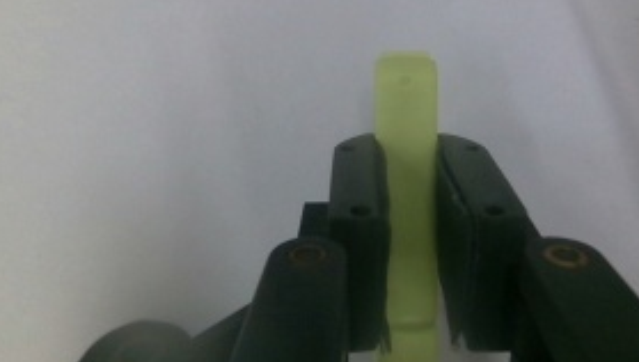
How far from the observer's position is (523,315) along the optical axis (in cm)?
7.2

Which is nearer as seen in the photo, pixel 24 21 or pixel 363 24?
pixel 363 24

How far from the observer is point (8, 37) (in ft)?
0.56

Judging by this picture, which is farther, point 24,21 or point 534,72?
point 24,21

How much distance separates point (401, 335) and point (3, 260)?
0.424 ft

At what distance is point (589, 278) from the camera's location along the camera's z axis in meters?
0.06

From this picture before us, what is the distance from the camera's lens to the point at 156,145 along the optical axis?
5.98 inches

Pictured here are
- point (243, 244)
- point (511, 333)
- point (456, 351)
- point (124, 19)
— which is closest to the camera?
point (511, 333)

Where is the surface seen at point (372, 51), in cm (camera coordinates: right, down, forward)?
(1.5, -3.7, 13.9)

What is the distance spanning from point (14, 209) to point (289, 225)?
88 mm

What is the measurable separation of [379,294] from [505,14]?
0.09 m

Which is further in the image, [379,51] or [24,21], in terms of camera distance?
[24,21]

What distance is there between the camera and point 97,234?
0.500 feet

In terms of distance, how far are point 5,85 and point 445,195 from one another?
15.3 cm

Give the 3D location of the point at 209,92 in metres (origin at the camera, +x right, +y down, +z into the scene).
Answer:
(-0.032, -0.027, 0.150)

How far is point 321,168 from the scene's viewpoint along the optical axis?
13.8 centimetres

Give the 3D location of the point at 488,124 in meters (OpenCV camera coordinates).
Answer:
(0.045, -0.015, 0.129)

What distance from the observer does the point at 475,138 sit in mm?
129

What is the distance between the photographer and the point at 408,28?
0.452 feet

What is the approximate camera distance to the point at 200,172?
147 millimetres

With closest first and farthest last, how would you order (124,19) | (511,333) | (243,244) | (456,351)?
(511,333) < (456,351) < (243,244) < (124,19)

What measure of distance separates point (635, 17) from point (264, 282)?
0.12 meters
